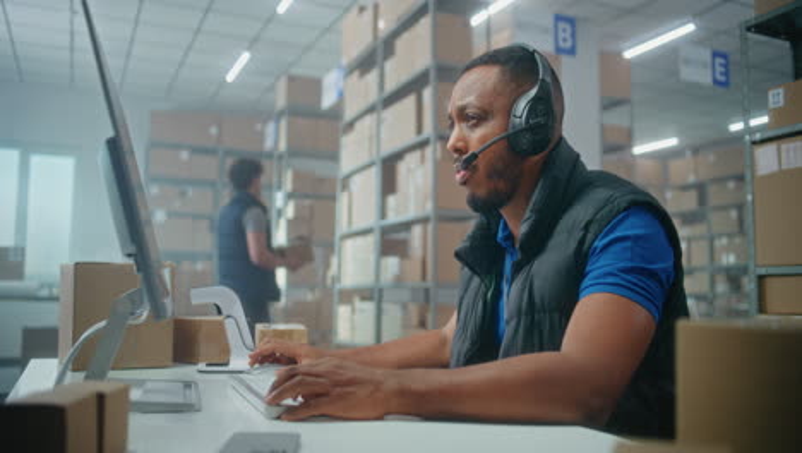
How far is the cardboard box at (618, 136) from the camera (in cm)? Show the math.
Edges: (601, 136), (632, 136)
Actual size ≈ 22.7 cm
Size in the image = 632 - 601 = 31 px
Focal length ≈ 630 px
Distance = focal length × actual size / size in the image = 630 × 22.7 / 31 = 461.3 cm
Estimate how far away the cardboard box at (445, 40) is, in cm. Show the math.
Edges: (414, 38), (471, 38)
Actual size ≈ 29.9 cm
Size in the image = 471 - 414 = 57 px
Distance = focal length × actual size / size in the image = 630 × 29.9 / 57 = 330.5 cm
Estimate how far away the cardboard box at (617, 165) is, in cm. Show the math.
Edges: (602, 166), (633, 166)
Actual size ≈ 25.4 cm
Size in the image = 633 - 602 = 31 px
Distance = focal length × actual size / size in the image = 630 × 25.4 / 31 = 516.2 cm
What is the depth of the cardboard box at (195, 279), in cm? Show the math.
Edges: (194, 262), (194, 315)
Actual size ≈ 15.4 cm
Size in the image = 315 - 262 = 53 px
Distance = focal length × actual size / size in the image = 630 × 15.4 / 53 = 183.1 cm
